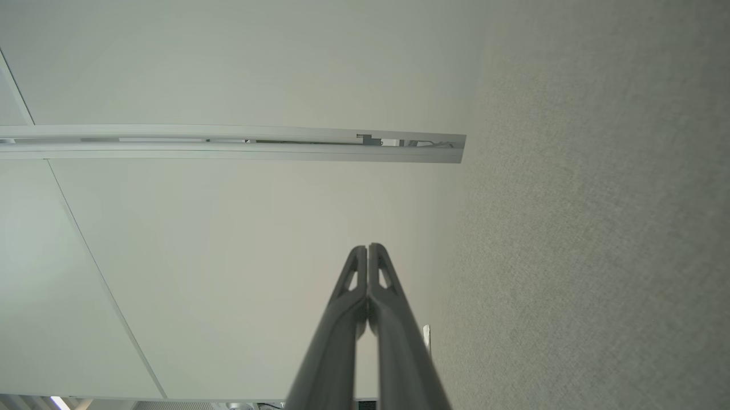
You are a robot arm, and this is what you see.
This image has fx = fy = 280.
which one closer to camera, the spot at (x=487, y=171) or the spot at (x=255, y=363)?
The spot at (x=487, y=171)
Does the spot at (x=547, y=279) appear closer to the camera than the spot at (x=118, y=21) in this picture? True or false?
True
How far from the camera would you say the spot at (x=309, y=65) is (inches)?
22.8 inches
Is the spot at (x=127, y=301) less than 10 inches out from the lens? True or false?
False
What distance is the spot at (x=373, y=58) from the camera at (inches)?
22.6 inches
